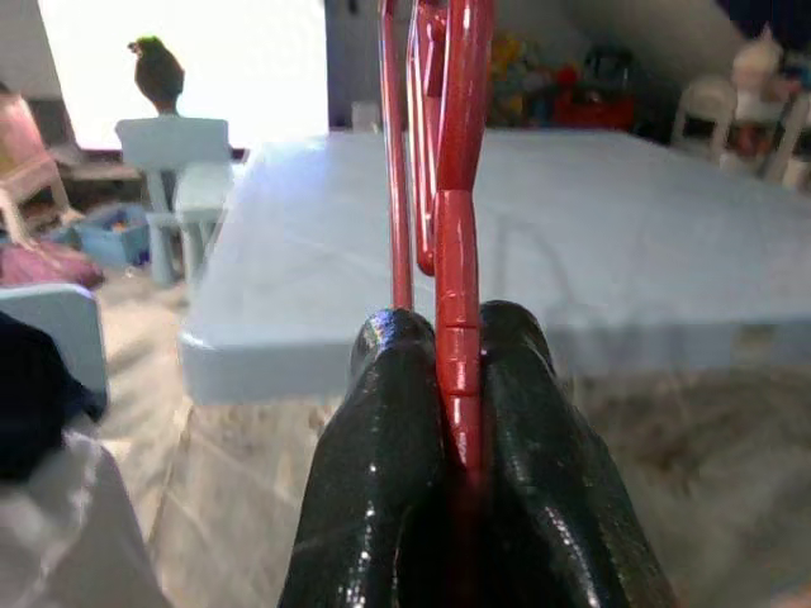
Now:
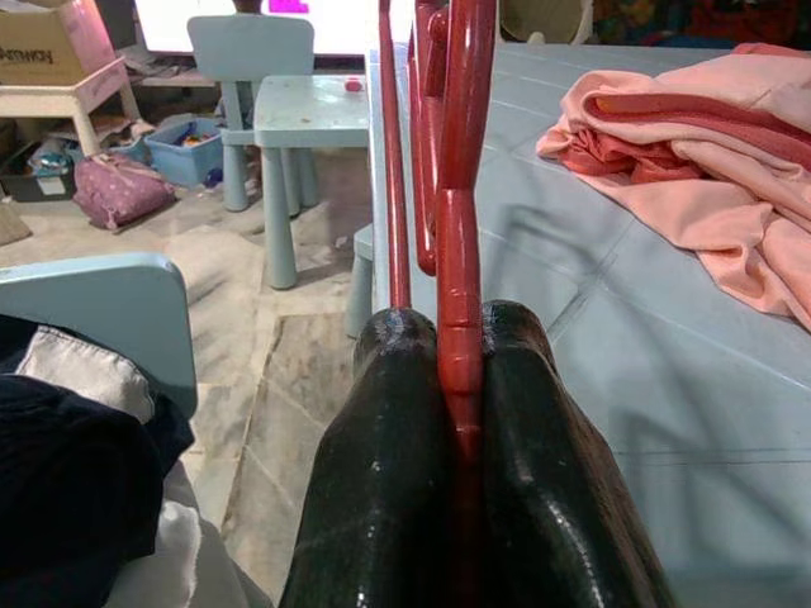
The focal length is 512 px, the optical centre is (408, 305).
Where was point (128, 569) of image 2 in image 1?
[46, 457]
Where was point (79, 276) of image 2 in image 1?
[13, 300]
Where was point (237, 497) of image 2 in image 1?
[157, 535]
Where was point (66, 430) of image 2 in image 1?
[12, 330]
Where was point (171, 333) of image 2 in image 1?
[87, 345]
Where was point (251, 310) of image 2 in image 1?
[175, 372]
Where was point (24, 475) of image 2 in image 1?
out of view
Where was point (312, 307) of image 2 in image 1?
hidden
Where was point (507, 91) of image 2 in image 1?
[348, 161]
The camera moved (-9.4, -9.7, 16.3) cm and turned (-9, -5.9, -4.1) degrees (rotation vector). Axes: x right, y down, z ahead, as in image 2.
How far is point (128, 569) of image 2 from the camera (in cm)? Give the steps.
Match in image 1: (46, 457)
Lens distortion: small
Corrected for the turn = (46, 457) rotated by (9, 5.9, 4.1) degrees = (123, 344)
Disparity in y = 344 − 569 = -225 px
Pixels from centre = 344 − 305 = 39 px
Depth = (focal length × move down − pixels from centre × move ahead) / disparity = (512 × (-9.7) − 39 × 16.3) / (-225) = (-4966.4 − 635.7) / (-225) = -5602.1 / (-225) = 24.9 cm
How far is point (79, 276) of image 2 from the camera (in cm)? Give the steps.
Match in image 1: (13, 300)
Lens distortion: small
Corrected for the turn = (13, 300) rotated by (9, 5.9, 4.1) degrees = (89, 197)
Disparity in y = 197 − 276 = -79 px
Pixels from centre = 197 − 305 = -108 px
Depth = (focal length × move down − pixels from centre × move ahead) / disparity = (512 × (-9.7) − (-108) × 16.3) / (-79) = (-4966.4 − (-1760.4)) / (-79) = -3206 / (-79) = 40.6 cm
